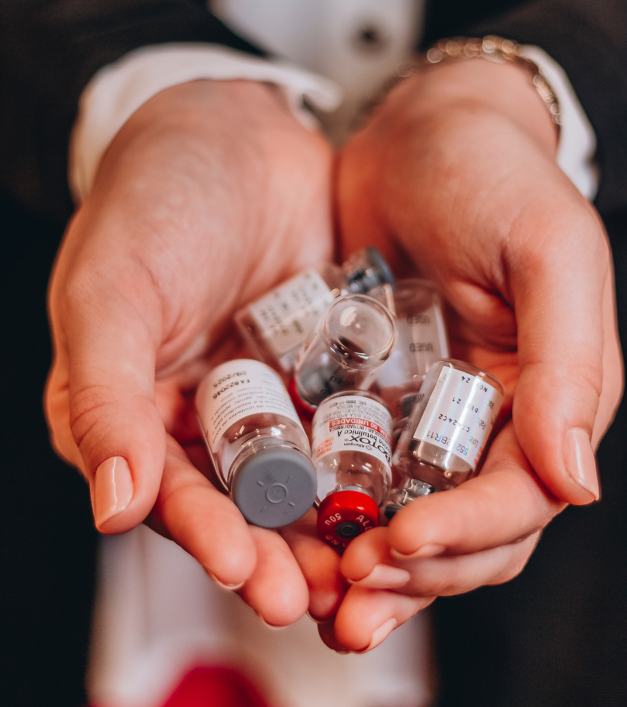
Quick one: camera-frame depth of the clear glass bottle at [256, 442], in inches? 10.0 inches
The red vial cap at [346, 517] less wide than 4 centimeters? yes
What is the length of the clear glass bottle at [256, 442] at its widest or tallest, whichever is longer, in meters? 0.050 meters
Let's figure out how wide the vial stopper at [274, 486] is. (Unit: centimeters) 2.3 centimeters
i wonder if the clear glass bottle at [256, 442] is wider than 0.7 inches yes
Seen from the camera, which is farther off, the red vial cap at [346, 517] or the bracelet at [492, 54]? the bracelet
